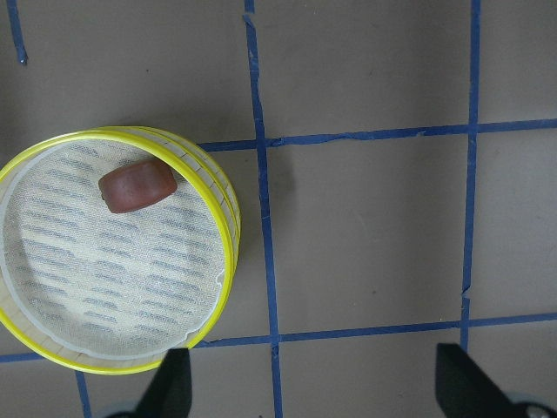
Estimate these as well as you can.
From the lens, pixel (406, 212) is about eighteen inches away.
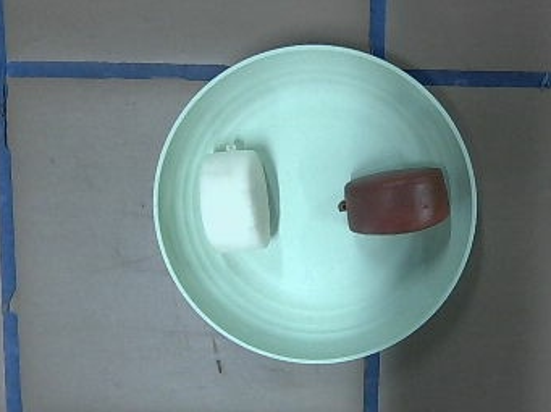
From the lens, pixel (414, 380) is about twenty inches away.
